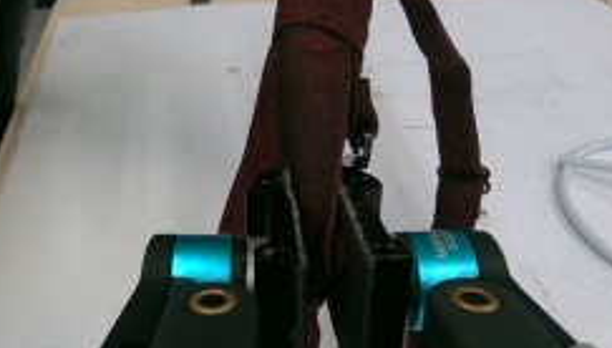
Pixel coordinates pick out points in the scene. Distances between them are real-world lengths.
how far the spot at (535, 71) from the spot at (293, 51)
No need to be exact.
0.39 meters.

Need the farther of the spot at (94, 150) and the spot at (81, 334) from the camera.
The spot at (94, 150).

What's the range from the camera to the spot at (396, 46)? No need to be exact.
0.46 meters.

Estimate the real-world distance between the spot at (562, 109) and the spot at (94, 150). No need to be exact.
0.31 meters.

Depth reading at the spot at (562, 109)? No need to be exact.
0.39 meters.

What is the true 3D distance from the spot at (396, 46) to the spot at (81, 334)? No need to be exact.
0.33 meters.

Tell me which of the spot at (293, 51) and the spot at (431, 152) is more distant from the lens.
The spot at (431, 152).

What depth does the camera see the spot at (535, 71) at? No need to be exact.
0.43 meters.

